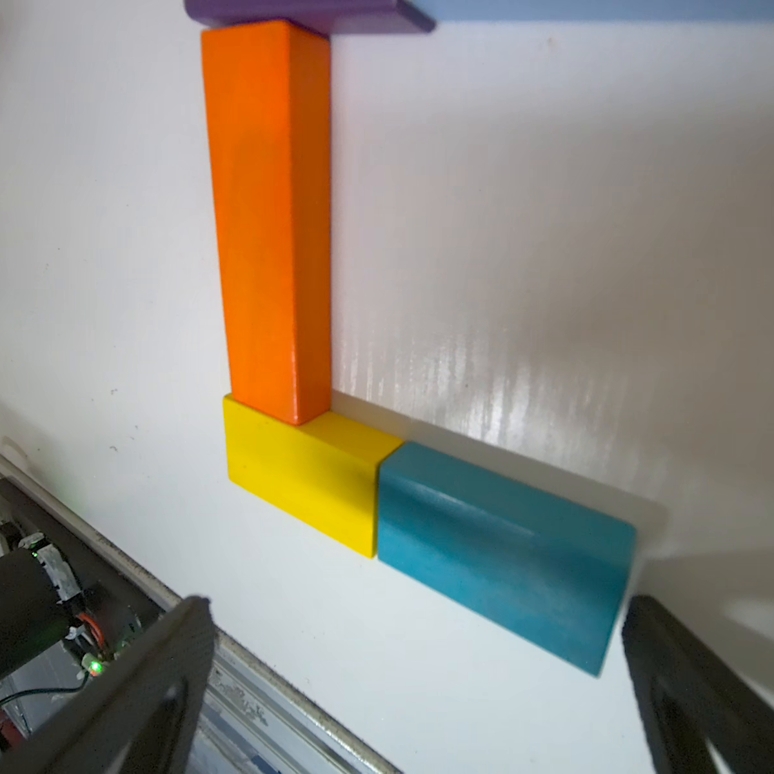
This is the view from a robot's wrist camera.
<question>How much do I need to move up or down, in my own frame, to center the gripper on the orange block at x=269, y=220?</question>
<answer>The up/down move of the end effector in its own frame that lines it up with the orange block at x=269, y=220 is 0.073 m up.</answer>
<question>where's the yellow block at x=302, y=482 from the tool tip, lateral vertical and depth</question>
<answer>In the tool frame, the yellow block at x=302, y=482 is offset from the fingertips by 0.032 m to the left, 0.006 m up and 0.040 m forward.</answer>
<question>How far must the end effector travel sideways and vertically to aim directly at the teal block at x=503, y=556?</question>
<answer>To point right at the teal block at x=503, y=556, I need to shift 0.021 m to the right and 0.010 m up.</answer>
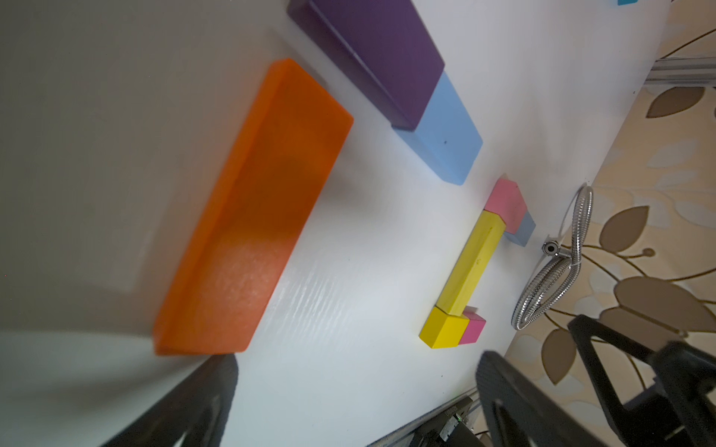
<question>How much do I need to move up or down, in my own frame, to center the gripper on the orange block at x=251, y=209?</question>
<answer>The up/down move of the end effector in its own frame that lines it up with the orange block at x=251, y=209 is 0.057 m up.</answer>
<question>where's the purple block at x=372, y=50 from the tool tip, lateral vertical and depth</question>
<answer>In the tool frame, the purple block at x=372, y=50 is offset from the fingertips by 0.005 m to the right, 0.098 m up and 0.034 m forward.</answer>
